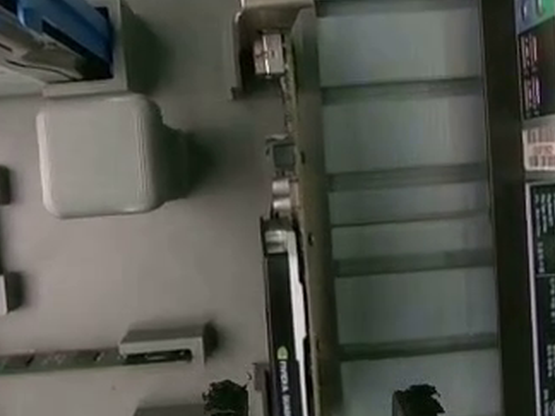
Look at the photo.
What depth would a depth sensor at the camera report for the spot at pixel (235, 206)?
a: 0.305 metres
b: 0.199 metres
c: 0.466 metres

a

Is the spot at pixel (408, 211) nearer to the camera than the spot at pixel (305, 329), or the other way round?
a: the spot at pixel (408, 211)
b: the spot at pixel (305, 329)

b

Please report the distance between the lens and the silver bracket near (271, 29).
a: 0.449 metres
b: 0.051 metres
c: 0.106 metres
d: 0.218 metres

d

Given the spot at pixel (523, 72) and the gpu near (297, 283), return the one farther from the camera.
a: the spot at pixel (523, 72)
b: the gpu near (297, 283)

a

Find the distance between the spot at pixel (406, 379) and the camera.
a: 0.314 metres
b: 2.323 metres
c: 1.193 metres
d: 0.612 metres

a

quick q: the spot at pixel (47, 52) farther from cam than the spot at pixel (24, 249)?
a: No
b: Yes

a

